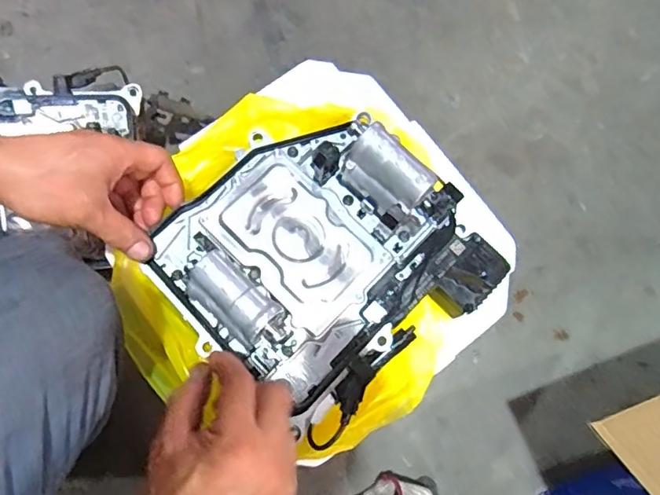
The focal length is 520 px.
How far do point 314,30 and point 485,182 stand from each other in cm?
33.1

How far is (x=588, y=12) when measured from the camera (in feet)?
2.435

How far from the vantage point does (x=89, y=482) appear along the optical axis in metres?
0.655

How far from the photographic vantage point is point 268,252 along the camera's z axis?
40.4 centimetres

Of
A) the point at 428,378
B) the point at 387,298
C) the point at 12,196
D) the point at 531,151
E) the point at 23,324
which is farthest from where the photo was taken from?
the point at 531,151

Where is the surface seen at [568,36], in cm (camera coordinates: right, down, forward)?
(34.2, -30.2, 74.2)

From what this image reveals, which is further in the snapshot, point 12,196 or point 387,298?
point 387,298

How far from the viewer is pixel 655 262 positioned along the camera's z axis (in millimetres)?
687

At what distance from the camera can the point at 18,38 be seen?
2.455 ft

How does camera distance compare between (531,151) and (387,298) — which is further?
(531,151)

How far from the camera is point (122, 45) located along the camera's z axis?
71.6cm

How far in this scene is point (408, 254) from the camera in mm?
420

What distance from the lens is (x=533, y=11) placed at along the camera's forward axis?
744 millimetres

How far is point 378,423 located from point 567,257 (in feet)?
1.281

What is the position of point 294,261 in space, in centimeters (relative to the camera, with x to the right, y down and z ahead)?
(-2.8, 1.1, 40.2)

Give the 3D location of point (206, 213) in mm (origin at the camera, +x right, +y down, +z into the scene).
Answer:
(-99, -27, 414)

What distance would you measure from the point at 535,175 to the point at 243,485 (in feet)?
1.816

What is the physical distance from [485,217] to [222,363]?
0.320 metres

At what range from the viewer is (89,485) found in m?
0.654

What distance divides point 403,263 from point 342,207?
0.221ft

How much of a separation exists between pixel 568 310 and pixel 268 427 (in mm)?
500

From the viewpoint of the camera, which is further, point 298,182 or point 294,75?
point 294,75

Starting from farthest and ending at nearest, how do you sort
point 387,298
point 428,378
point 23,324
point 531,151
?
point 531,151 → point 428,378 → point 387,298 → point 23,324
